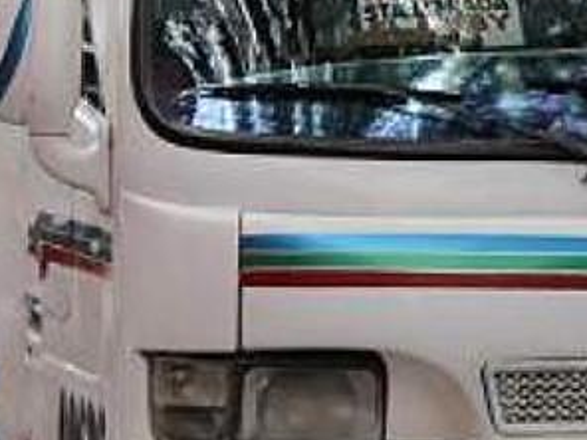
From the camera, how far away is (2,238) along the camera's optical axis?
24.3ft

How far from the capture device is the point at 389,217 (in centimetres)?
606

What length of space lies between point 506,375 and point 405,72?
0.62 metres

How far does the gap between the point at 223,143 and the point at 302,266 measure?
289 mm

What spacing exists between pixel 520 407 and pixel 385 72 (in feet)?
2.26

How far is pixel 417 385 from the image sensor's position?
6.06m

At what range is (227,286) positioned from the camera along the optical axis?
6.02 meters

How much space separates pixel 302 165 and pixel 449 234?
299mm

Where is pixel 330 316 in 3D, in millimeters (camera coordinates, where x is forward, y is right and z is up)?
(6001, 66, -174)

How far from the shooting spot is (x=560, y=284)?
606cm

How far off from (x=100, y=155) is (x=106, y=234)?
6.0 inches

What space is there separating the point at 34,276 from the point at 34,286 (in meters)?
0.02

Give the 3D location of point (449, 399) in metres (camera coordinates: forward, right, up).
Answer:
(6.07, 0.28, -0.33)

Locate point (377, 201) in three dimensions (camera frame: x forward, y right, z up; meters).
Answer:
(6.07, 0.15, 0.03)

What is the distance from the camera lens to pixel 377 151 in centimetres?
611

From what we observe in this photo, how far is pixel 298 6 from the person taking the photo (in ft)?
20.8

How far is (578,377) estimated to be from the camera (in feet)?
20.1

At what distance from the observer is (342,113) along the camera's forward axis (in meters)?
6.18
